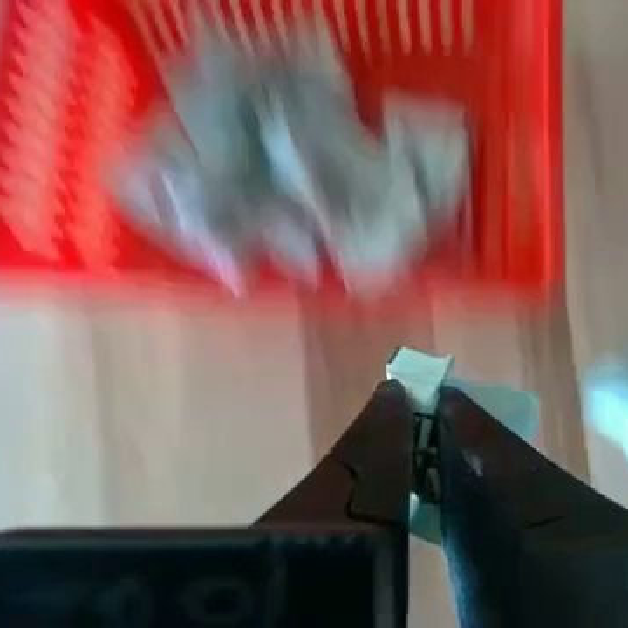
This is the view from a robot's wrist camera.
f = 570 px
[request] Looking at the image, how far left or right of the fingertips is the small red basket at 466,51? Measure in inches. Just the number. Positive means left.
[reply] -0.8
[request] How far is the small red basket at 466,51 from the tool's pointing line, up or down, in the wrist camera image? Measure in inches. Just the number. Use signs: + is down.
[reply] -3.0
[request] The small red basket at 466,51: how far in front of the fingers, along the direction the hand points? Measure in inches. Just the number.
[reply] 4.4
